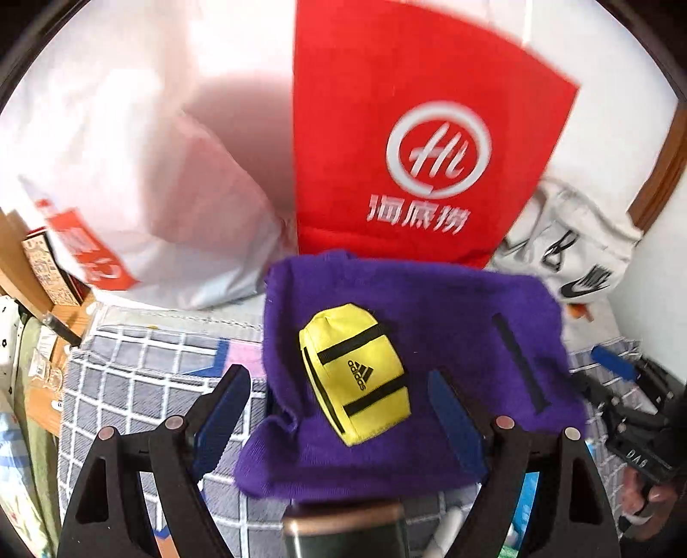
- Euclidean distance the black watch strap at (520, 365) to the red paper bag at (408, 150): 0.259 metres
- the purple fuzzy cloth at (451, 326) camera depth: 0.268 metres
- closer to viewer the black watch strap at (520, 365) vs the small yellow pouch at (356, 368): the small yellow pouch
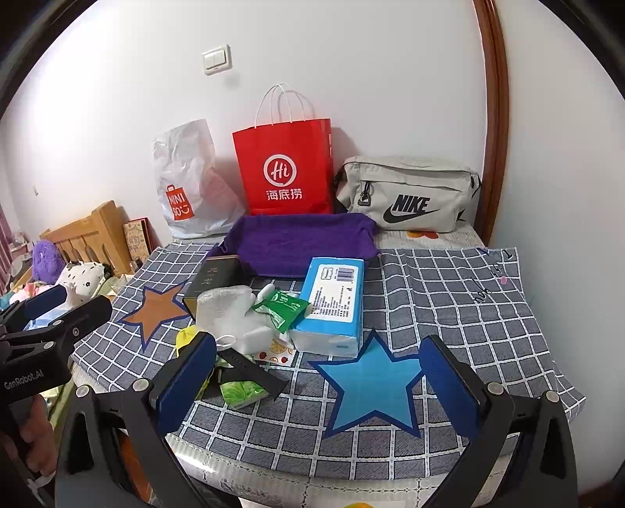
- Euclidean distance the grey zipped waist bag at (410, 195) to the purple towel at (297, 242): 0.292 metres
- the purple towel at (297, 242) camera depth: 0.560 metres
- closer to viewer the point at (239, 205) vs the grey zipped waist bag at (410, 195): the grey zipped waist bag at (410, 195)
